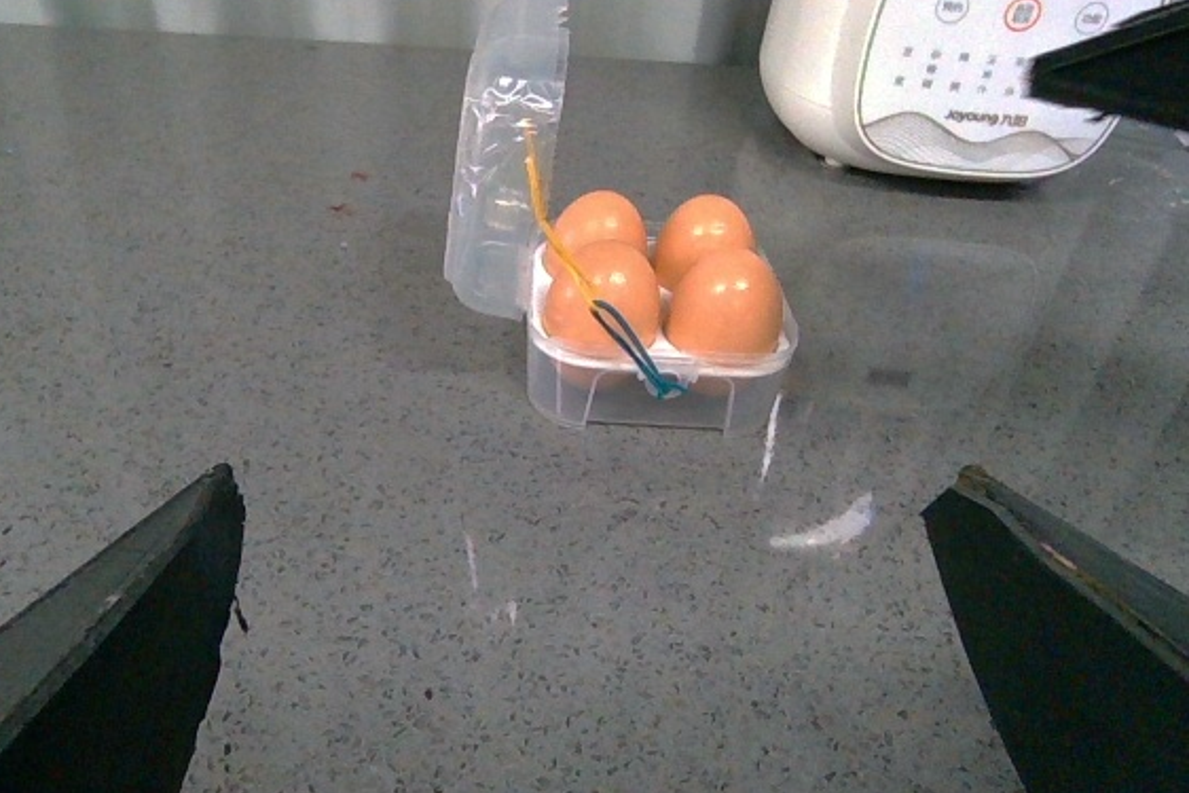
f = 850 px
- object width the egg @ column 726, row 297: 39 mm
